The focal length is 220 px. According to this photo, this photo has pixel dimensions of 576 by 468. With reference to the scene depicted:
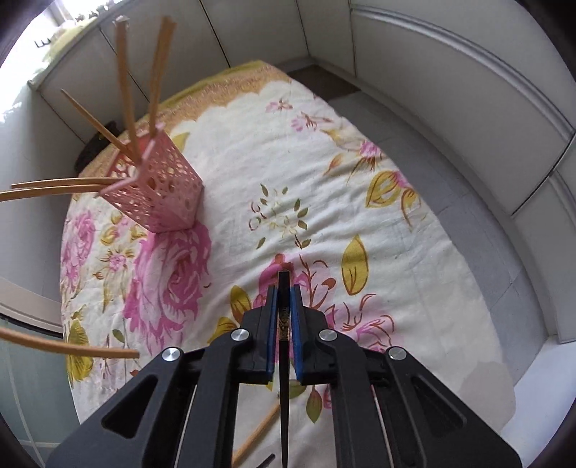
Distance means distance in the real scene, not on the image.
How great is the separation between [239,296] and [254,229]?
2.64 inches

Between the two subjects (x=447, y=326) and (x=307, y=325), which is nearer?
(x=307, y=325)

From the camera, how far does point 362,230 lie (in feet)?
0.620

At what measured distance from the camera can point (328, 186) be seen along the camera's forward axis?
0.713 ft

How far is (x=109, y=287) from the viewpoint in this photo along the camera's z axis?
0.236 m

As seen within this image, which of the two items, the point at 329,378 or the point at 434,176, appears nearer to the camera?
the point at 329,378

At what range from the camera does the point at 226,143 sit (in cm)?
28.6

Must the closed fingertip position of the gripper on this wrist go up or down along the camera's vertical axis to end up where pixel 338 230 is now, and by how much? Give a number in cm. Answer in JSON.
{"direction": "up", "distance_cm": 4.4}

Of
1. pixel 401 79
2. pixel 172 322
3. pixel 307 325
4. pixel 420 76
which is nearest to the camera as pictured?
pixel 307 325

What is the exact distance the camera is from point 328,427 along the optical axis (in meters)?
0.126

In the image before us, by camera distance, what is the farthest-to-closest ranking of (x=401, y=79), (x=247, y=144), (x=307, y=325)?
1. (x=401, y=79)
2. (x=247, y=144)
3. (x=307, y=325)

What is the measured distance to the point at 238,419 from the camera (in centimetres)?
14.3

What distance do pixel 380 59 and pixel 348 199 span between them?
659 millimetres

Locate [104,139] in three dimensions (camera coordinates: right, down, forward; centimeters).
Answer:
(-66.0, -36.6, 55.5)

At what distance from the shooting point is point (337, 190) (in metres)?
0.211

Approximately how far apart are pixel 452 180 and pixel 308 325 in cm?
68.9

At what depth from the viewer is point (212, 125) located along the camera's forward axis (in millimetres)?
317

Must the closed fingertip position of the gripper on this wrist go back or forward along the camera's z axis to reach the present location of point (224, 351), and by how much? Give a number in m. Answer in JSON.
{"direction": "back", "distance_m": 0.063}

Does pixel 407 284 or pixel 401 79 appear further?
pixel 401 79

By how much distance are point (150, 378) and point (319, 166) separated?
232 mm

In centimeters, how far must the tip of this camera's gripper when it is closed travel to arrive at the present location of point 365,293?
7.6

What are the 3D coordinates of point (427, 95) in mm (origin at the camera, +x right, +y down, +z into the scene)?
(403, -401, 430)

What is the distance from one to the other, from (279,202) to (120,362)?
10.82 inches

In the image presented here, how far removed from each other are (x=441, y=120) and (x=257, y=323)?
0.679 meters

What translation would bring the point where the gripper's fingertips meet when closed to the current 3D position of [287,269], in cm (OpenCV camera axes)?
(0.2, -1.0, 6.1)

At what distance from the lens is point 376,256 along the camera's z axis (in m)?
0.176

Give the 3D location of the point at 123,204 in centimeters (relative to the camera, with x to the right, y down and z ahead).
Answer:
(-16.7, -3.5, 18.5)
